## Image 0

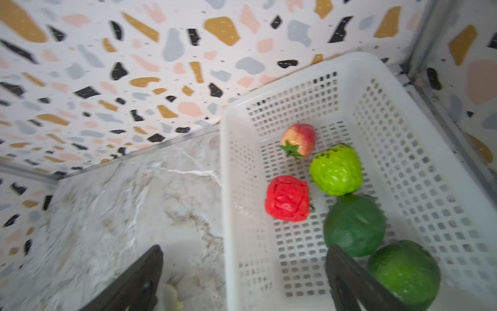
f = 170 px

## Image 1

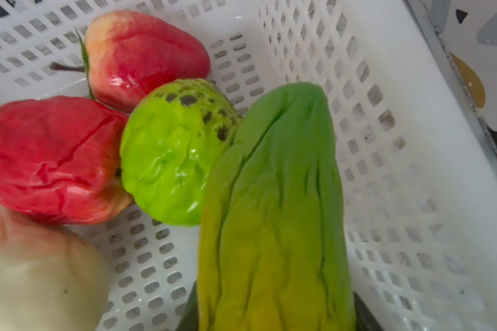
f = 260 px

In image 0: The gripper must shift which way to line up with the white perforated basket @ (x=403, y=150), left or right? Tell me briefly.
For the white perforated basket @ (x=403, y=150), it's right.
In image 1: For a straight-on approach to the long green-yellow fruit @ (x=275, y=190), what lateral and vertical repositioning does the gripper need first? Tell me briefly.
0 millimeters to the left and 48 millimeters up, roughly.
